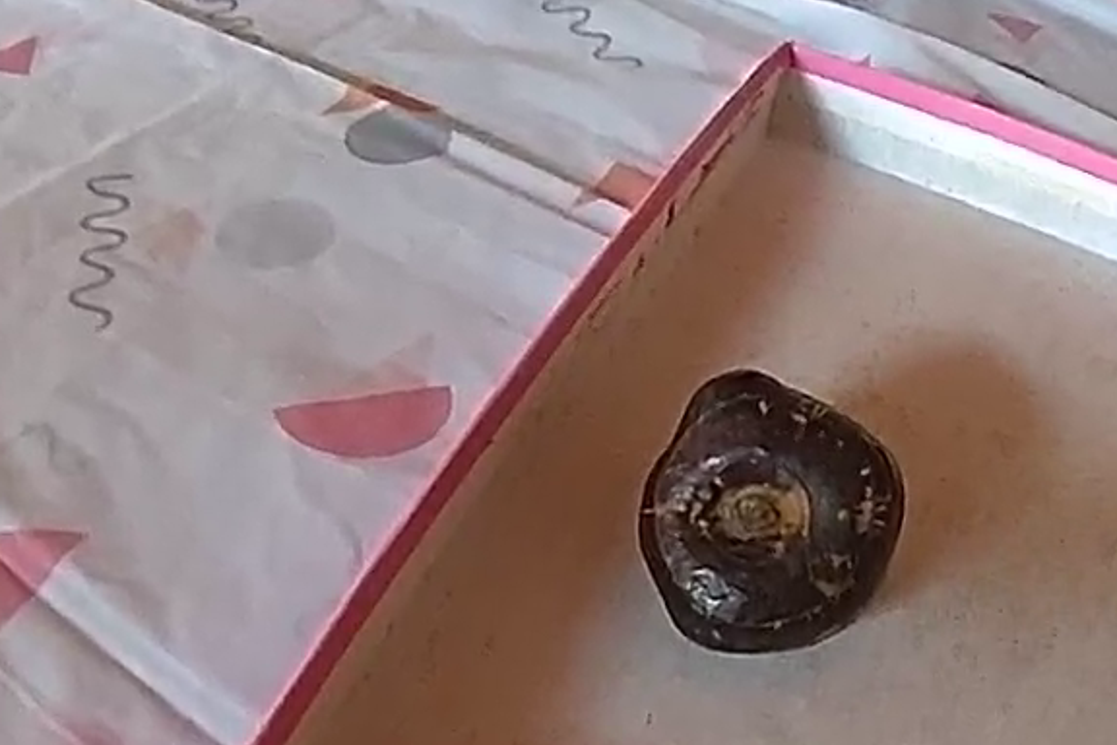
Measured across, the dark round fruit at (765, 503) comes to 4.5 cm.
